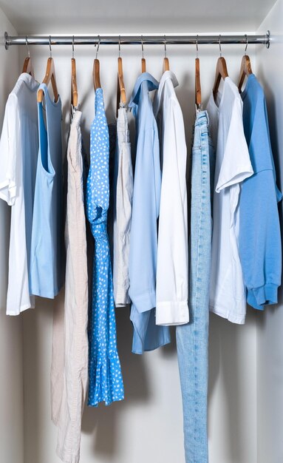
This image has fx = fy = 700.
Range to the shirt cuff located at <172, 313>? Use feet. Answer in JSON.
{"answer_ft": 6.1}

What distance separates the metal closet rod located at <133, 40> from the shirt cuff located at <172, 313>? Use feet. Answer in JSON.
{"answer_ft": 2.7}

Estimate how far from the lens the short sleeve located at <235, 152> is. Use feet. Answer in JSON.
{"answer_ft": 6.1}

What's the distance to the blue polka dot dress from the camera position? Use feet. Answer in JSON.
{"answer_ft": 6.5}

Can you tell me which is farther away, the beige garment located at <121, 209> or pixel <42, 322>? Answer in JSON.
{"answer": "pixel <42, 322>"}

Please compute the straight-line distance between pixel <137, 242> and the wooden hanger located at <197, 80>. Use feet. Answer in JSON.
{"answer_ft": 1.8}

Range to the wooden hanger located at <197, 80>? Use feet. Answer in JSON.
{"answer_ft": 6.8}

